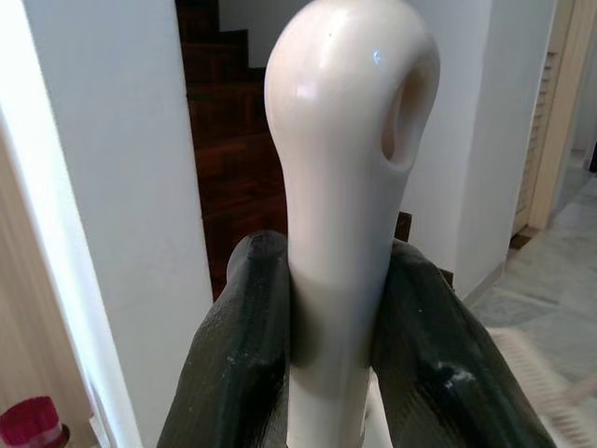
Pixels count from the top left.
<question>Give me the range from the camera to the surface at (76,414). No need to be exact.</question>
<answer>approximately 96cm</answer>
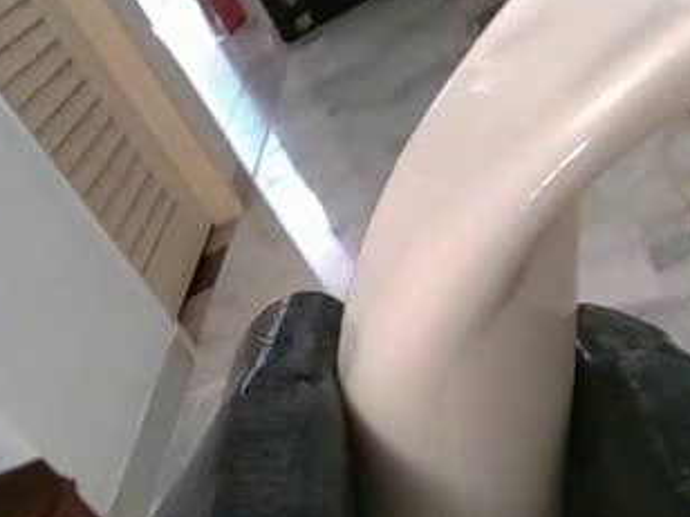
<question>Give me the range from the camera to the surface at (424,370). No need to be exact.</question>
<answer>approximately 7cm</answer>
